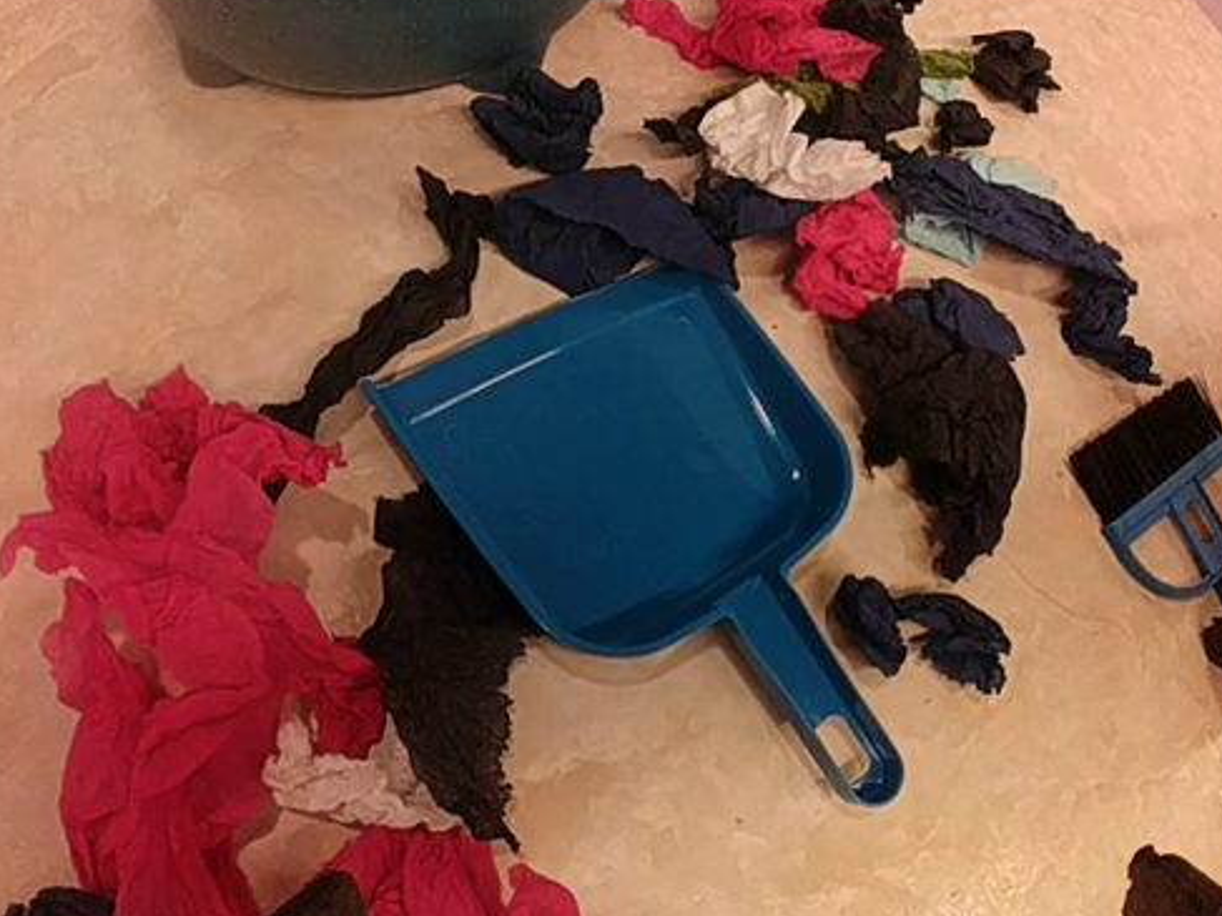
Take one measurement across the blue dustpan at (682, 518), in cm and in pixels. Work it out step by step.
True size: about 18.6 cm
Opposite edges: (527, 318), (895, 795)
Apparent size = sqrt((895 - 527)^2 + (795 - 318)^2) = 602 px
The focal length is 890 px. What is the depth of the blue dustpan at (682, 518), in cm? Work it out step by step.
Distance from the camera = focal length * true size / apparent size = 890 * 18.6 / 602 = 27.5 cm
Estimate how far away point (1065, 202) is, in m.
0.406
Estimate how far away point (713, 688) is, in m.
0.260
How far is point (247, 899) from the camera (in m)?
0.190
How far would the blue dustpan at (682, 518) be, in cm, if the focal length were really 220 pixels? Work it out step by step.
Distance from the camera = focal length * true size / apparent size = 220 * 18.6 / 602 = 6.8 cm
